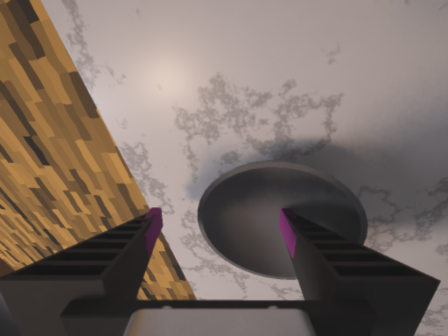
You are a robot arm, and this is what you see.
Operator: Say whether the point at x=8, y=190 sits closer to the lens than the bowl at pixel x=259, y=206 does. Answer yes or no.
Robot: no
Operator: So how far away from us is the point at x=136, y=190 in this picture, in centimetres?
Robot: About 16.3 centimetres.
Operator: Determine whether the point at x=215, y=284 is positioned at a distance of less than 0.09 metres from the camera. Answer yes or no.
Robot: no
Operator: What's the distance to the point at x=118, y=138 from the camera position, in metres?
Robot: 0.137 metres or so.
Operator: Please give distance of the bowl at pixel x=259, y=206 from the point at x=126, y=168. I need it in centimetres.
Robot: About 10.3 centimetres apart.
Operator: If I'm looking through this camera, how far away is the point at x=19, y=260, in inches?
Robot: Looks like 11.7 inches.
